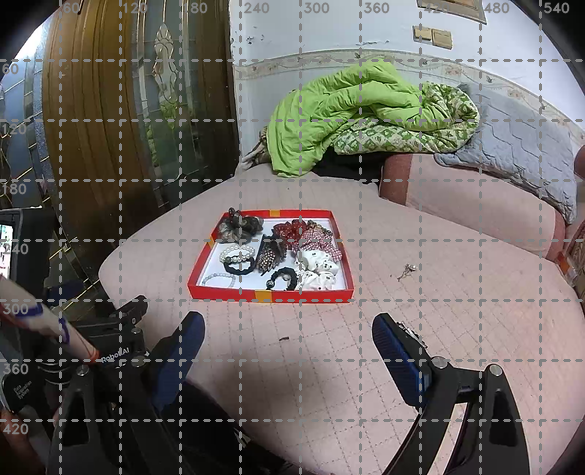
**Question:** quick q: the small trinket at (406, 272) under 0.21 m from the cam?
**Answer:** nope

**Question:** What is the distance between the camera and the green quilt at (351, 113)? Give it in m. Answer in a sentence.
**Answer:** Its depth is about 0.687 m.

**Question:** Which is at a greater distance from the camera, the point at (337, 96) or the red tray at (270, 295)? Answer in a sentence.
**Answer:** The point at (337, 96) lies farther out.

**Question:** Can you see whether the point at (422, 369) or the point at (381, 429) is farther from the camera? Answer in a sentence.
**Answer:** That's the point at (381, 429).

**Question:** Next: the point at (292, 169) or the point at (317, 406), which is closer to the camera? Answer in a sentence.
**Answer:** The closer one is the point at (317, 406).

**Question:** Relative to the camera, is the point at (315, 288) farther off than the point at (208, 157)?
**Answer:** nope

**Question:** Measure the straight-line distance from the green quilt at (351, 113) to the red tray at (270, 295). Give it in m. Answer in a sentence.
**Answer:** They're about 0.721 m apart.

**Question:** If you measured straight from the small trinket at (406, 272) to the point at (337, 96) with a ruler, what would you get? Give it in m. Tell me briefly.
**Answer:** Somewhere around 0.651 m.

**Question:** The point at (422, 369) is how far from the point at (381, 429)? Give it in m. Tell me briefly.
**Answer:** About 0.204 m.

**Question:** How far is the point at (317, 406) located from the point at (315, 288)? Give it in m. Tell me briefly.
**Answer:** Looks like 0.174 m.

